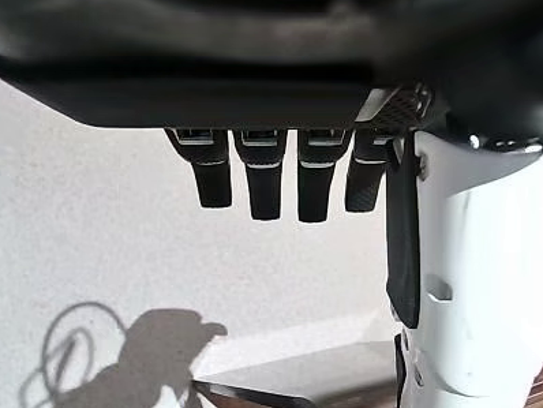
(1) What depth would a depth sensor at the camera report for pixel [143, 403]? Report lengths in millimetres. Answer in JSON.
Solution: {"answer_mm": 523}
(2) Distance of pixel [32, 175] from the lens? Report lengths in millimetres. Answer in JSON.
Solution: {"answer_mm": 630}
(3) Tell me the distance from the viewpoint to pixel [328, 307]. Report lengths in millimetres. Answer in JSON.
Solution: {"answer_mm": 678}
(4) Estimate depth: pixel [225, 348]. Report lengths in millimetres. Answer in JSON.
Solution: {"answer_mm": 592}
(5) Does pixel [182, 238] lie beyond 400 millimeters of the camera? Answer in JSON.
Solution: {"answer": true}
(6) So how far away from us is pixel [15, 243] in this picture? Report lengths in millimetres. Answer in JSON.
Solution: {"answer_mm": 574}
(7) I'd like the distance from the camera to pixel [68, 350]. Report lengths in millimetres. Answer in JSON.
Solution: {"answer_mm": 530}
